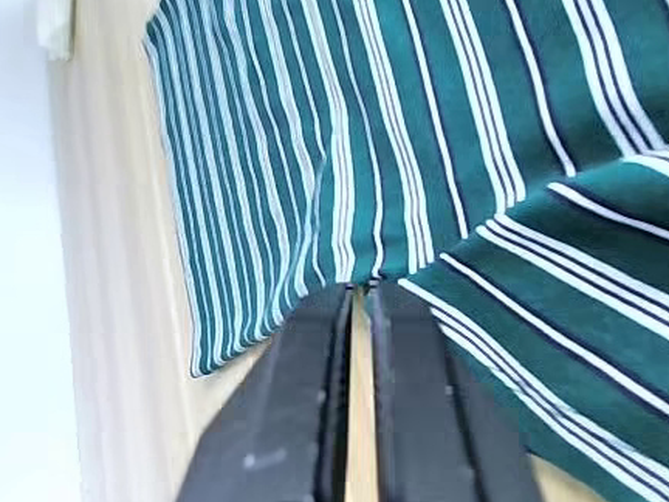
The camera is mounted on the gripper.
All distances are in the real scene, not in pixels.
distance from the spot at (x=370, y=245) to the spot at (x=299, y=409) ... 0.12 meters.
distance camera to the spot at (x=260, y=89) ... 0.27 meters.
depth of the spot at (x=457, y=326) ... 0.15 meters.
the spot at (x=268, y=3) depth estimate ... 0.25 meters.
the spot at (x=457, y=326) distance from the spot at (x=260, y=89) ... 0.18 meters.
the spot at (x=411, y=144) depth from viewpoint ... 0.17 meters.
